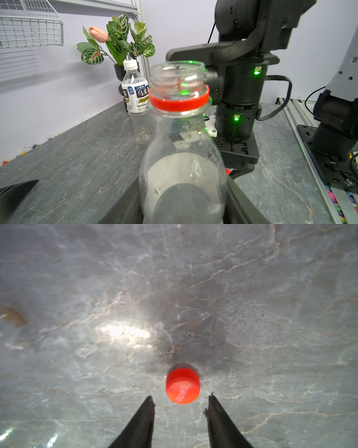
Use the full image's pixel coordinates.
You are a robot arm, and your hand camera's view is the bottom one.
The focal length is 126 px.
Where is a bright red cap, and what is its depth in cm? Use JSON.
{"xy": [182, 386], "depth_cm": 10.0}
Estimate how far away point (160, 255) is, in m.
0.074
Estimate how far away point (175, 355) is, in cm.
10.3
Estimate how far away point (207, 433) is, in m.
0.148
